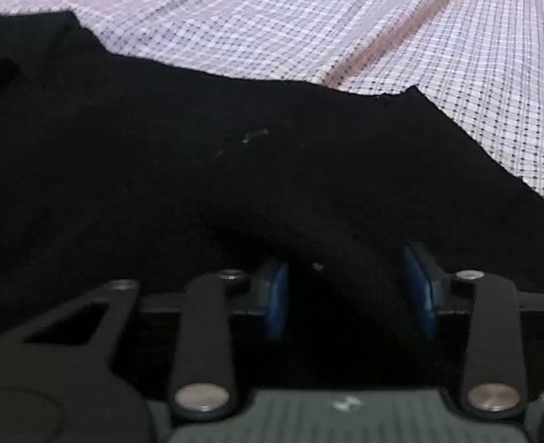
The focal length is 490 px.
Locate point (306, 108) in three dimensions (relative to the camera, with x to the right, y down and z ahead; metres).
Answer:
(0.018, -0.059, 0.261)

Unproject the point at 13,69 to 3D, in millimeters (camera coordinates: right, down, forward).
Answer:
(-157, -82, 263)

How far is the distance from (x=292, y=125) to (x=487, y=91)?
0.138 metres

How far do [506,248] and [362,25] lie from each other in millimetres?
245

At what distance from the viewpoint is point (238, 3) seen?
393 mm

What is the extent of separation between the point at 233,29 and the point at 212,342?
319 mm

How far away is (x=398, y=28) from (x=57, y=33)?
261 mm

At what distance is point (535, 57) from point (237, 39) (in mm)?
225

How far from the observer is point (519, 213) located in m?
0.189

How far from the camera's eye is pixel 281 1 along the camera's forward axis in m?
0.397

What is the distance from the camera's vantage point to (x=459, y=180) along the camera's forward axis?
210 millimetres

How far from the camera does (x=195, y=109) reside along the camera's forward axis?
252 mm

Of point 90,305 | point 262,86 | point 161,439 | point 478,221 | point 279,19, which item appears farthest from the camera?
point 279,19

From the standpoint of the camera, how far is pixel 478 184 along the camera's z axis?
0.685 feet

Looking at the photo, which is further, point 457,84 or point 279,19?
point 279,19

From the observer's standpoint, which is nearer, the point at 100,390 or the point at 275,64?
the point at 100,390

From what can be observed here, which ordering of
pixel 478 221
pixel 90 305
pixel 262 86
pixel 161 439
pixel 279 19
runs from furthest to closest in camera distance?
pixel 279 19 → pixel 262 86 → pixel 478 221 → pixel 90 305 → pixel 161 439

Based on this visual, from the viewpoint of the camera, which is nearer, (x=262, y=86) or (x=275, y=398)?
(x=275, y=398)

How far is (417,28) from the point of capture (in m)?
0.365

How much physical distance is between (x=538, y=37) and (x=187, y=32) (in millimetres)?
288

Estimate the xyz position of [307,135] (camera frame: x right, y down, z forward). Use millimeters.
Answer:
(16, -40, 234)

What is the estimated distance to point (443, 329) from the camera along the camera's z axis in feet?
0.305

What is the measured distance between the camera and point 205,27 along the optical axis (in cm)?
35.4
